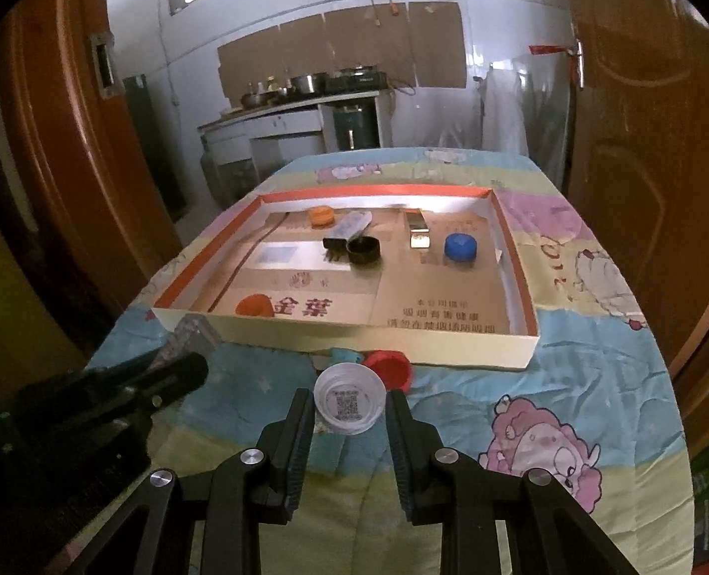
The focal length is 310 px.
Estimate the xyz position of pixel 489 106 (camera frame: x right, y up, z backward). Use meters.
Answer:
(0.624, 0.865, -1.168)

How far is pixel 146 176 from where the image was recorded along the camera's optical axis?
12.41 inches

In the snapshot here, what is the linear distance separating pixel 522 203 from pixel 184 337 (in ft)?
1.342

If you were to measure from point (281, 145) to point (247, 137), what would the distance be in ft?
1.005

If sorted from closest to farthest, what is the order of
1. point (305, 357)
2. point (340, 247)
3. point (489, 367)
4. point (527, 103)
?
point (489, 367) < point (305, 357) < point (340, 247) < point (527, 103)

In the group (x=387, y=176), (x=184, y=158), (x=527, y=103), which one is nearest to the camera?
(x=387, y=176)

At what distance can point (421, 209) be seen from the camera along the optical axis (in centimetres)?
35.3

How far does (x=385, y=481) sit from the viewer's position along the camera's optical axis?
0.439ft

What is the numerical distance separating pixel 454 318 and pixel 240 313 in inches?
6.50

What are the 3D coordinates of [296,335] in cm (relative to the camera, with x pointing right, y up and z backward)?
(-3.8, -3.1, -19.9)

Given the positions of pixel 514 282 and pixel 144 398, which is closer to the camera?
pixel 144 398

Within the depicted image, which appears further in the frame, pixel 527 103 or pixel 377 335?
pixel 527 103

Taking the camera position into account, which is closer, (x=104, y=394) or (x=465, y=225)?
(x=104, y=394)

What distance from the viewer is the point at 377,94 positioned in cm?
139.4

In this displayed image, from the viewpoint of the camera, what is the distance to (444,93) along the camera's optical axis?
5.543 feet

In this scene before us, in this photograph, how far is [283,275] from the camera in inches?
11.12

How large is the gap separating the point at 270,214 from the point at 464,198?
253 mm

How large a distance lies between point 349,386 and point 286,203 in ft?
1.059

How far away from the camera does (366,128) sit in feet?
5.373

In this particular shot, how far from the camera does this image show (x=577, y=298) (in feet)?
0.704

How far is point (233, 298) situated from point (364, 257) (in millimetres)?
126

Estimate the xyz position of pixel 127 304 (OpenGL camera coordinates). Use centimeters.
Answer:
(-28.2, -1.4, -30.8)

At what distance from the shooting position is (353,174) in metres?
0.514
